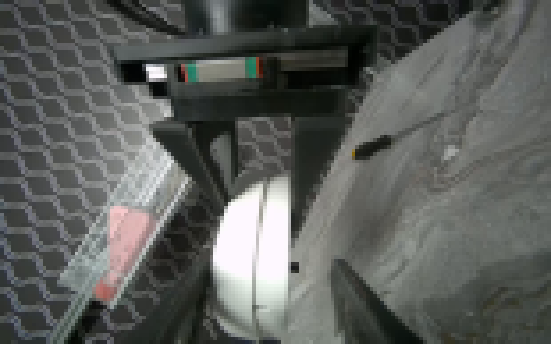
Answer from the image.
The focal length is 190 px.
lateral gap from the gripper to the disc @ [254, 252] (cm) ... 0.8 left
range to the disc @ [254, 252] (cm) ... 9.2
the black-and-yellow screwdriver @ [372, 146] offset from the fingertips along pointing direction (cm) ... 29.9
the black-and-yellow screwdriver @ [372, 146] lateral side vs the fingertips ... right
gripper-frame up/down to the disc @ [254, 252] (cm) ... 1.1 up
